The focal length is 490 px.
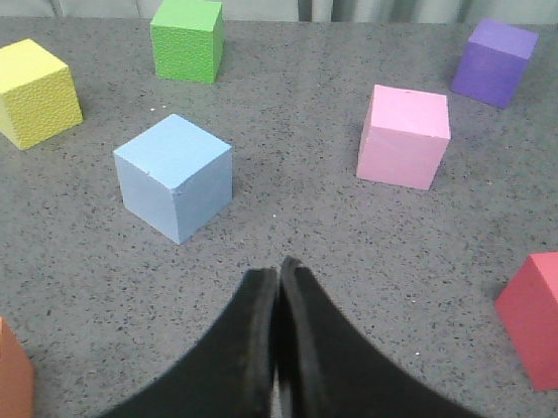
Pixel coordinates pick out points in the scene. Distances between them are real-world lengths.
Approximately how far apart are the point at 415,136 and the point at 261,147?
0.451 feet

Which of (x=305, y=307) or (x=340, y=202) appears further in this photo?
(x=340, y=202)

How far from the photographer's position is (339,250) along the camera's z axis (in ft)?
1.235

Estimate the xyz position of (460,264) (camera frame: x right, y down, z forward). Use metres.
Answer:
(0.136, 0.041, 0.376)

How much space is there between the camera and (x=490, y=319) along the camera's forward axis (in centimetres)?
34.6

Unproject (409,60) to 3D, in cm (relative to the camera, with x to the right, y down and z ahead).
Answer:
(15.0, -17.1, 56.7)

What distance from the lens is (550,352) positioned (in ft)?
0.980

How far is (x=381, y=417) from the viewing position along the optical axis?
0.062 metres

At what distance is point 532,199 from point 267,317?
396 mm

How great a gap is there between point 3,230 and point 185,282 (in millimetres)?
143

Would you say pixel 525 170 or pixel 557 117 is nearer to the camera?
pixel 525 170

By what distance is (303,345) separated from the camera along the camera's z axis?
0.084 meters

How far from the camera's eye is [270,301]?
104mm

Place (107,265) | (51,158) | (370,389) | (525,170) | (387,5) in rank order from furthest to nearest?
(387,5) → (525,170) → (51,158) → (107,265) → (370,389)

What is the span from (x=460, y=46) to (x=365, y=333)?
0.416 m

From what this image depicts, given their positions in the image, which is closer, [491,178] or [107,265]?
[107,265]

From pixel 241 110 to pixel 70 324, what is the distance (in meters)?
0.255

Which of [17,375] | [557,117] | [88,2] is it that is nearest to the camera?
[17,375]

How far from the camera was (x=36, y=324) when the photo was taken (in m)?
0.321

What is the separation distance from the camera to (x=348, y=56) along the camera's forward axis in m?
0.564

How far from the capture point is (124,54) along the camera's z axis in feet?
1.759

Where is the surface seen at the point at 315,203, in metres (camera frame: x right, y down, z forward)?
(0.030, -0.004, 0.407)

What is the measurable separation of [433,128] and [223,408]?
36.0cm
